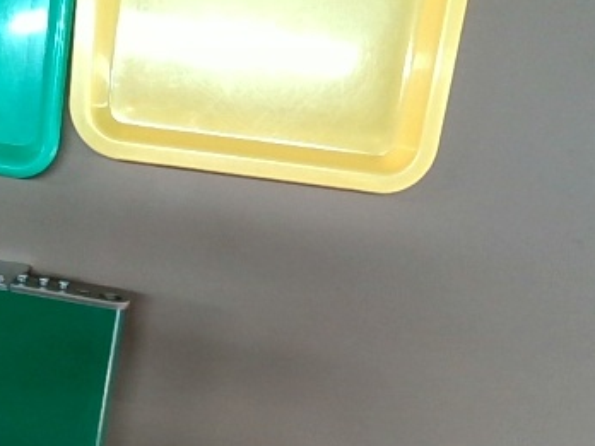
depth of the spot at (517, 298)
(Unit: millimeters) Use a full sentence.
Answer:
Looking through the camera, the spot at (517, 298) is about 554 mm away.
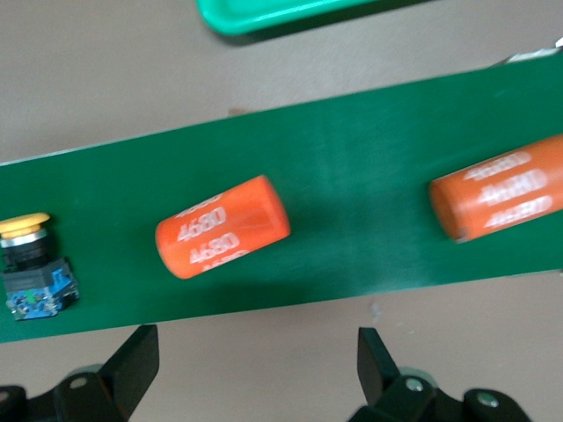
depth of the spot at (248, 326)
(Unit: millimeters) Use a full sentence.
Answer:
Looking through the camera, the spot at (248, 326) is about 351 mm away.
